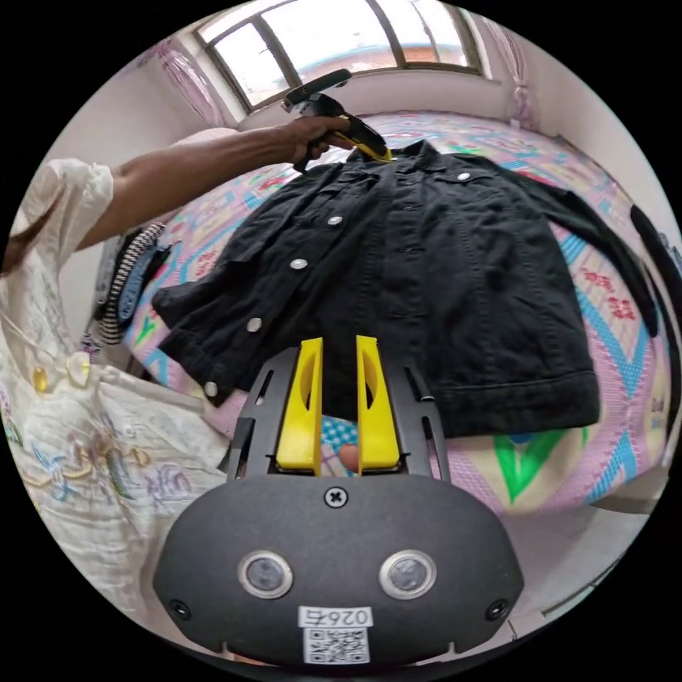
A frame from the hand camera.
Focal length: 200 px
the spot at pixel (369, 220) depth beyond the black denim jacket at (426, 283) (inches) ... 3.6
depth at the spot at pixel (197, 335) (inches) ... 14.2
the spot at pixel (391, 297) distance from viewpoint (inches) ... 11.1
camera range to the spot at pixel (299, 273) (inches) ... 13.8
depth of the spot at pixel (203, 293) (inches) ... 15.2
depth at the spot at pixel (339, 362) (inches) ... 10.8
